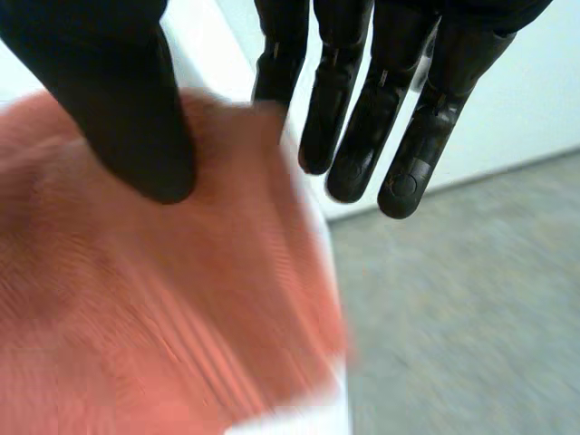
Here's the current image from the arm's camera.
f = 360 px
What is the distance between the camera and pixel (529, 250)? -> Looks like 24.9 inches.
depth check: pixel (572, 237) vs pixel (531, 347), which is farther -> That would be pixel (572, 237).
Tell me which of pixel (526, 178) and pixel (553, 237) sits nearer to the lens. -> That would be pixel (553, 237).
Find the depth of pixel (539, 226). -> 25.7 inches from the camera.
